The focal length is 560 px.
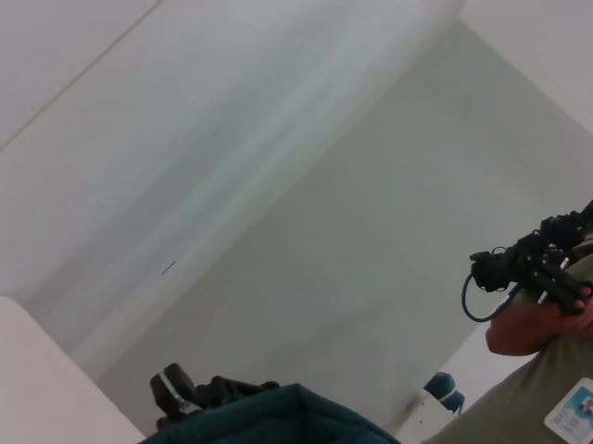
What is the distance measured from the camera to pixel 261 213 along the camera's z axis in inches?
59.13

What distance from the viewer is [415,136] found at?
1.601m

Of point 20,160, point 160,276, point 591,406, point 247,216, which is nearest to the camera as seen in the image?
point 20,160

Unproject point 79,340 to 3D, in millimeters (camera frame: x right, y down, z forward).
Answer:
(-395, 218, 1065)

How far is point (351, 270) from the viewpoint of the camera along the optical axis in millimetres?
1553

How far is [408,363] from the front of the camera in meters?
1.557

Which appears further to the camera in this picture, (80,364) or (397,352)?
(397,352)

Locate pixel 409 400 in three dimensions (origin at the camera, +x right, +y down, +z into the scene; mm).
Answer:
(324, 481, 1554)

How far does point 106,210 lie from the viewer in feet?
2.423

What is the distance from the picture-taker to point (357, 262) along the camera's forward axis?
155.6cm

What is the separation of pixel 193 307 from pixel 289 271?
273 millimetres

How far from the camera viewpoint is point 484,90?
5.333ft

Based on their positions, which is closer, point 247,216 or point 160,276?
point 160,276

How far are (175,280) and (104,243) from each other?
1.626 feet

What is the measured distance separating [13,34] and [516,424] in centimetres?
77.7

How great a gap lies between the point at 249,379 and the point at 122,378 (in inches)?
12.75

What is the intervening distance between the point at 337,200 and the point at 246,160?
1.876 feet

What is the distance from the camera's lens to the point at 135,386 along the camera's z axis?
145.8 centimetres

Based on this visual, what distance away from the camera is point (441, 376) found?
1.613 m

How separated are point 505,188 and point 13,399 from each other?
139.4 centimetres

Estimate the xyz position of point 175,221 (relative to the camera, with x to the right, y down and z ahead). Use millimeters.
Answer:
(-199, -6, 978)

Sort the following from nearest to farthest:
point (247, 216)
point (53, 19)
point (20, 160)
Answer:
1. point (53, 19)
2. point (20, 160)
3. point (247, 216)

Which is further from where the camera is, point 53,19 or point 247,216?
point 247,216
